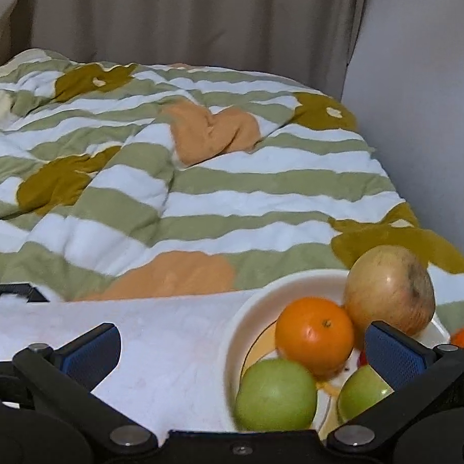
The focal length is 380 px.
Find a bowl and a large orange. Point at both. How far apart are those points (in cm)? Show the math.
Bowl: at (249, 341), depth ≈ 27.4 cm
Large orange: at (314, 334), depth ≈ 25.2 cm
Offset in the image plane ≈ 4.5 cm
Depth offset = 27.4 - 25.2 = 2.2 cm
Total distance = sqrt(offset in the image plane^2 + depth offset^2) = sqrt(4.5^2 + 2.2^2) = 5.0 cm
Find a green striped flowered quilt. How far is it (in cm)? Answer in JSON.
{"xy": [71, 180], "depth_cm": 61.5}
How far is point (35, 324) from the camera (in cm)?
27.3
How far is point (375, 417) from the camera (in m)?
0.067
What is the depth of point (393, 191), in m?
0.759
